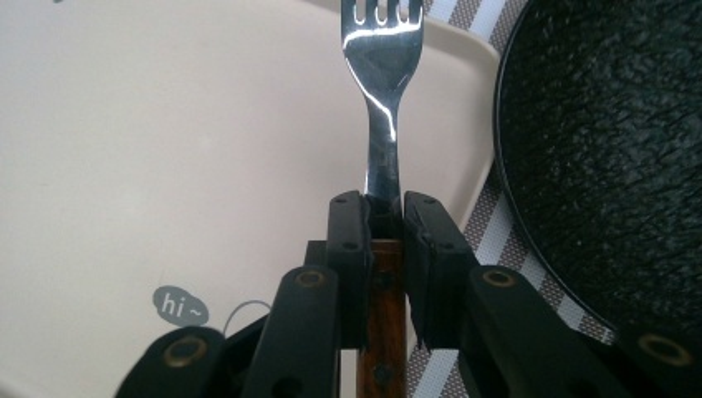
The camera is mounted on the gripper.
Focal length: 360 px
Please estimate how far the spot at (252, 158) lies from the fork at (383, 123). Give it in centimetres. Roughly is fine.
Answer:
Somewhere around 12 cm.
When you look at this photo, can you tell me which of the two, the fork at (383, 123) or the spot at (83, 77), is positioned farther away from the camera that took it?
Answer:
The spot at (83, 77) is the farther one.
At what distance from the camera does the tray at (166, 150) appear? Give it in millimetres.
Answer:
Its depth is about 195 mm.
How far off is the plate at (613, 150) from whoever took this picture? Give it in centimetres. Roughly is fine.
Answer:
I'd estimate 16 cm.
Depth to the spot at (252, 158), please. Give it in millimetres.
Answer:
190 mm, roughly.
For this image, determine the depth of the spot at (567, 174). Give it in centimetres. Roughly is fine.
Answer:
That's 16 cm.
